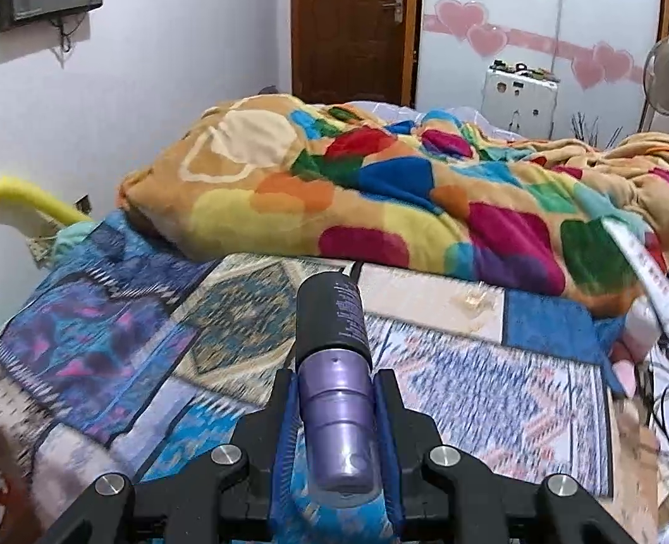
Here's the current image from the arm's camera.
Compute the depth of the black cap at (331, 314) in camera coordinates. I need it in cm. 12.3 cm
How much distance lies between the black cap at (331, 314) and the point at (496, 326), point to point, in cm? 37.6 cm
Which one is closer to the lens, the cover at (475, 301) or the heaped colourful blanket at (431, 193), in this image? the cover
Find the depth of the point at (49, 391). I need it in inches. 12.0 in
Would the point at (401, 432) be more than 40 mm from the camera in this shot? yes
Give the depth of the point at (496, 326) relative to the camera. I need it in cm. 43.9 cm
